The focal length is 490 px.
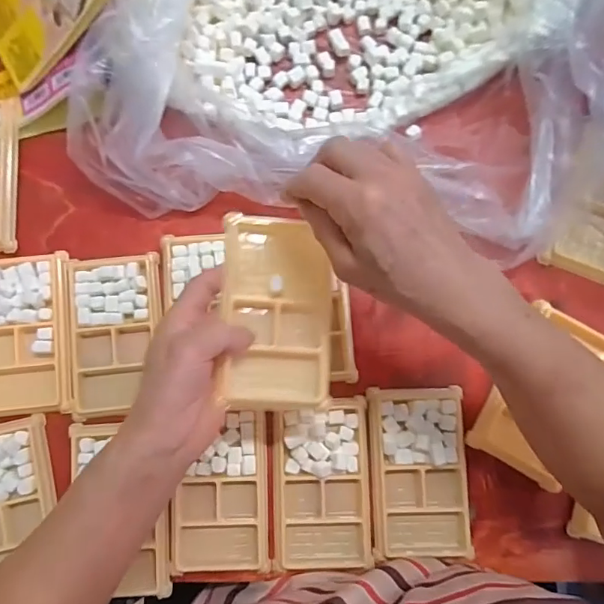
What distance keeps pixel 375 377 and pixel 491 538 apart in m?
0.16

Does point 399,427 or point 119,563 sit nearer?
point 119,563

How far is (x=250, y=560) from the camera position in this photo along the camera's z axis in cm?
38.5

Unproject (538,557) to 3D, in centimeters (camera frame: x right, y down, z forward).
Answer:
(19.4, 21.1, 41.1)

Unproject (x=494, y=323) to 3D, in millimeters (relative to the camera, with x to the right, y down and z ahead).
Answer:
(110, 13, 289)

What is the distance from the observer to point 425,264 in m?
0.28

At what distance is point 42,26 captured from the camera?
402 mm

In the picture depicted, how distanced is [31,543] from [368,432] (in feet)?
0.85

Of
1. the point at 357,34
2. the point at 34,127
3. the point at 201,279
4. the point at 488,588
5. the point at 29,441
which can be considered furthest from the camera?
the point at 357,34

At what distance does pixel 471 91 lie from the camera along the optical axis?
45.9 cm

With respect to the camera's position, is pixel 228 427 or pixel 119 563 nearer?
pixel 119 563

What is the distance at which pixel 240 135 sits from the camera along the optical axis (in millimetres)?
423

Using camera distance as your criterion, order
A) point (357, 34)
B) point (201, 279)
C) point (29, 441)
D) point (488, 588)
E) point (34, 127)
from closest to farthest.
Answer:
point (488, 588)
point (201, 279)
point (29, 441)
point (34, 127)
point (357, 34)

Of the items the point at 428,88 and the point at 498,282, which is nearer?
the point at 498,282

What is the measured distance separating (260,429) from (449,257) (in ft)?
0.70

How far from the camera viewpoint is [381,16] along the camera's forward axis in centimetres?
48.0

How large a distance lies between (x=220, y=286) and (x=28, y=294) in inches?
7.17

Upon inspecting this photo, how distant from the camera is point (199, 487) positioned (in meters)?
0.39

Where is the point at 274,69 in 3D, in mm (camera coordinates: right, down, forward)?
(-27, -216, 464)

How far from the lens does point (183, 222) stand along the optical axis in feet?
1.44

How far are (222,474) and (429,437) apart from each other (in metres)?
0.17

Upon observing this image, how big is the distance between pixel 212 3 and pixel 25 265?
0.944ft

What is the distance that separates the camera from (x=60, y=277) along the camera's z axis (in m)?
0.41
